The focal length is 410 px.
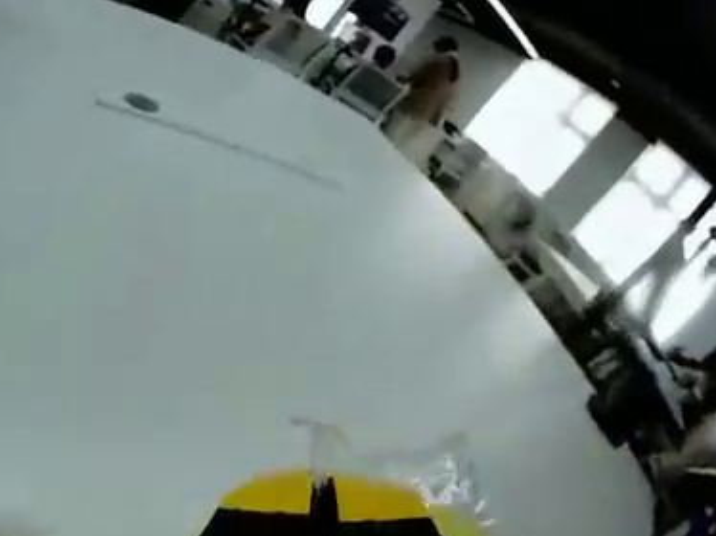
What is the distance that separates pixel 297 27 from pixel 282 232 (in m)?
2.373

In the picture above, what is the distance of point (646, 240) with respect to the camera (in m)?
3.599

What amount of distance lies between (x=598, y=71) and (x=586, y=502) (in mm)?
4924

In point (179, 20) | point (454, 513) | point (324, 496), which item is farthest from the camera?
point (179, 20)

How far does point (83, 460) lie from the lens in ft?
0.343

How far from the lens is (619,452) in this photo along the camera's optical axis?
0.476 meters

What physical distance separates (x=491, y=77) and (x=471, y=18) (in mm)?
1098

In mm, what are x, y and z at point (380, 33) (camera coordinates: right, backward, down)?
(230, -3187, -2092)

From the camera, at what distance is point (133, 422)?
130 mm

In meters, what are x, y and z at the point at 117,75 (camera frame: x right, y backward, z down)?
(-0.249, -0.339, -0.208)

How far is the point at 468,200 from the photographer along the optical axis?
4665 millimetres

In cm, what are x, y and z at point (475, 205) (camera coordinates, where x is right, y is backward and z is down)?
(141.3, -468.4, -74.4)

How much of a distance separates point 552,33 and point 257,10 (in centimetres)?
338.6

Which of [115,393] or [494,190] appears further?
[494,190]

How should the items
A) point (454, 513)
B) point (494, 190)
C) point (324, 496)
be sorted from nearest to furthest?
point (324, 496), point (454, 513), point (494, 190)

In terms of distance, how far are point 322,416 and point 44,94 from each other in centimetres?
32.4

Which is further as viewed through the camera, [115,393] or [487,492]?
[487,492]

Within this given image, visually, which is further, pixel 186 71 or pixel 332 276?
pixel 186 71

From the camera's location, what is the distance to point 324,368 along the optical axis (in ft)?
0.746

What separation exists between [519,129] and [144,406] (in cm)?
549.1

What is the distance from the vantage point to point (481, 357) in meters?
0.385

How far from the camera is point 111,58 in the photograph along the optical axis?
366mm

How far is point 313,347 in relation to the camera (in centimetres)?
23.5
